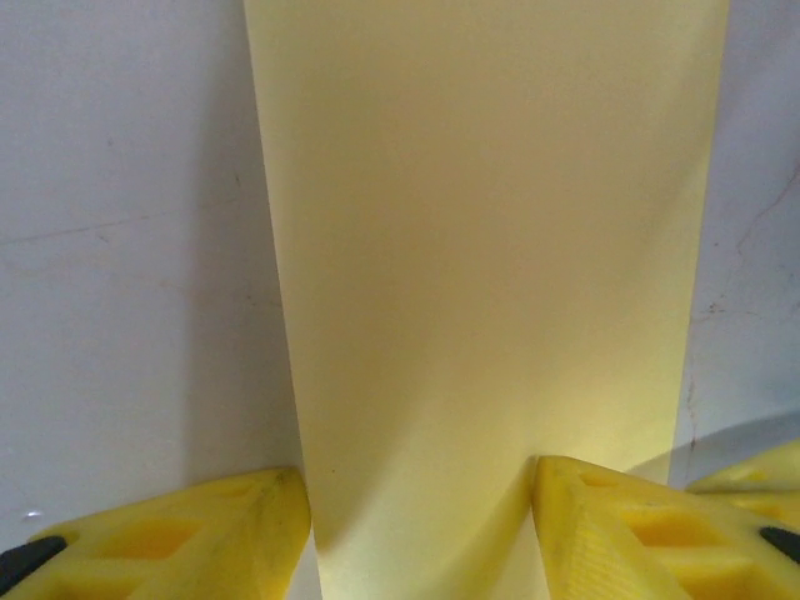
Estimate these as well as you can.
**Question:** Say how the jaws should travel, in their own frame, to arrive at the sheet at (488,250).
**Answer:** 0.6 in to the right; 1.6 in up; 0.6 in forward

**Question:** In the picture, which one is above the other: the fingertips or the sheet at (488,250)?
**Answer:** the sheet at (488,250)

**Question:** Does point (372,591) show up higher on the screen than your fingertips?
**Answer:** no

